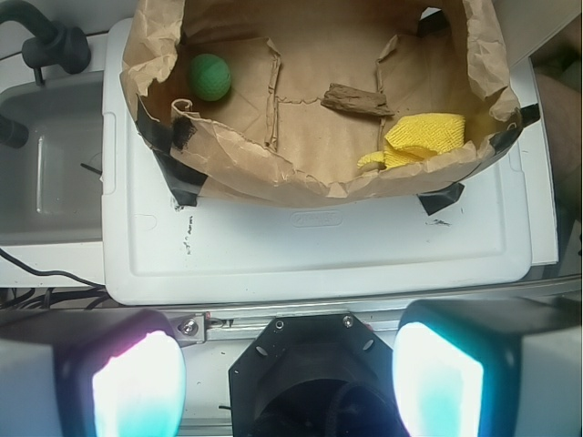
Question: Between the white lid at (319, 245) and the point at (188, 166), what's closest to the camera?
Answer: The point at (188, 166)

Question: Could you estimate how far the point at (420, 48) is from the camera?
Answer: Approx. 0.275 m

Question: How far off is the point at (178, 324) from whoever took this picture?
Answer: Approx. 0.264 m

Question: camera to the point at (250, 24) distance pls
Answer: Approx. 0.274 m

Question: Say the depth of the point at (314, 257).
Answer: Approx. 0.276 m

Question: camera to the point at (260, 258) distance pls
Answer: Approx. 0.276 m

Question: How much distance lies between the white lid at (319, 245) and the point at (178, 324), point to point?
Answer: Approx. 0.144 m

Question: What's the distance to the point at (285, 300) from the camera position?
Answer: Approx. 0.273 m

